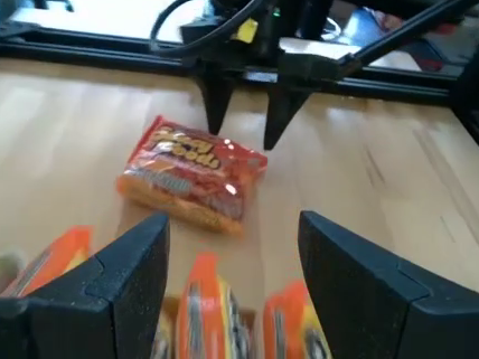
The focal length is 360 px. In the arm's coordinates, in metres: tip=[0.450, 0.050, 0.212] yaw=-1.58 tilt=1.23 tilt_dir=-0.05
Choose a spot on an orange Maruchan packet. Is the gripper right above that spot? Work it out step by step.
Orange Maruchan packet: at (212, 330)
Spot straight below the gripper: below the picture
Error right in the picture: about 0.008 m
Error up in the picture: about 0.017 m
Picture right, in the arm's axes = (cos(yaw), sin(yaw)) = (cos(-1.58), sin(-1.58)) = (-0.009, -1.000)
Picture up, in the arm's axes = (-sin(yaw), cos(yaw)) = (1.000, -0.009)
Move = error right * picture right + error up * picture up = 0.008 * (-0.009, -1.000) + 0.017 * (1.000, -0.009) = (0.017, -0.008) m
New position = tip + move = (0.450, 0.050) + (0.017, -0.008) = (0.467, 0.042) m
Length of the move = sqrt(0.017^2 + (-0.008)^2) = 0.019 m
Lined up (within 0.02 m)? 0.019 < 0.02, so yes
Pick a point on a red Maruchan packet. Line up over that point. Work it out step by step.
Red Maruchan packet: at (191, 172)
Spot straight below the gripper: below the picture
Error right in the picture: about -0.001 m
Error up in the picture: about 0.200 m
Picture right, in the arm's axes = (cos(yaw), sin(yaw)) = (cos(-1.58), sin(-1.58)) = (-0.009, -1.000)
Picture up, in the arm's axes = (-sin(yaw), cos(yaw)) = (1.000, -0.009)
Move = error right * picture right + error up * picture up = -0.001 * (-0.009, -1.000) + 0.200 * (1.000, -0.009) = (0.200, -0.001) m
New position = tip + move = (0.450, 0.050) + (0.200, -0.001) = (0.650, 0.049) m
Length of the move = sqrt(0.200^2 + (-0.001)^2) = 0.200 m
Lined up before the move (within 0.02 m)? 0.200 >= 0.02, so no
